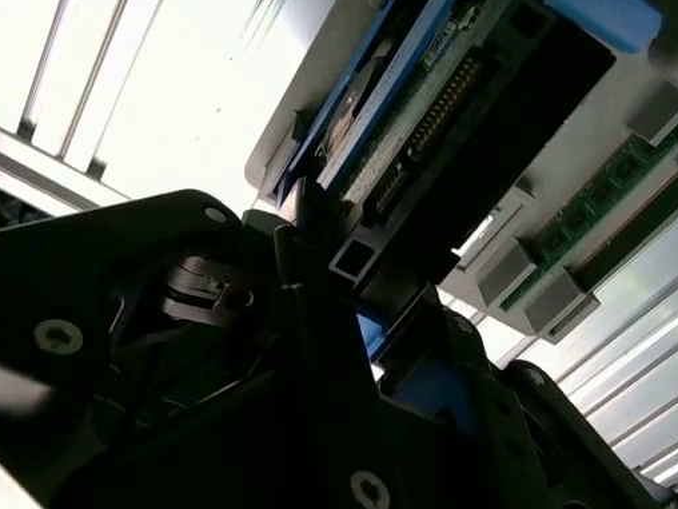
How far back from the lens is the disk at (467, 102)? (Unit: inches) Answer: Approximately 4.6 in.
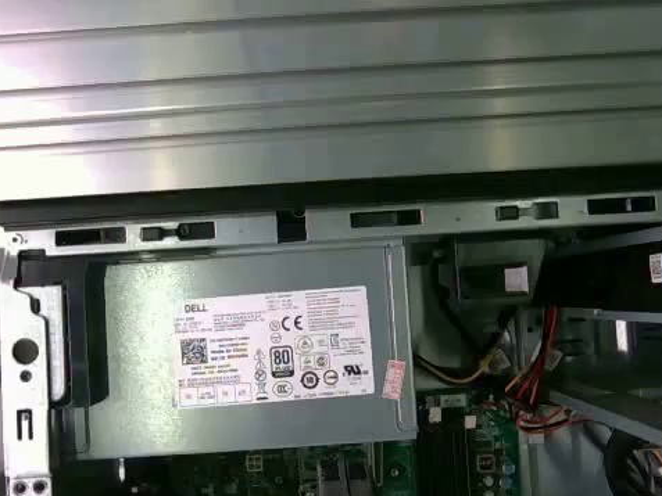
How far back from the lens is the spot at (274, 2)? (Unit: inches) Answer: Approximately 15.4 in.
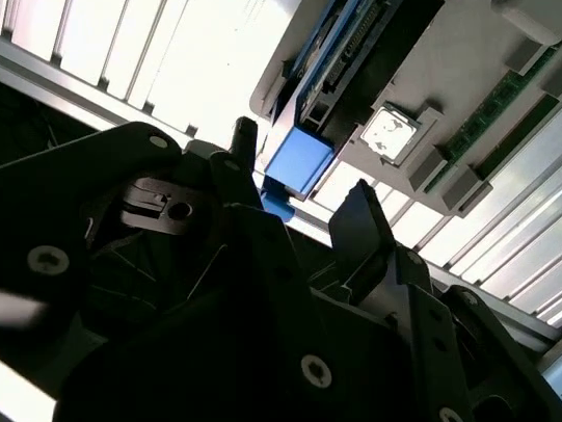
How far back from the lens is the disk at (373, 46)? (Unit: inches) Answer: Approximately 6.1 in.
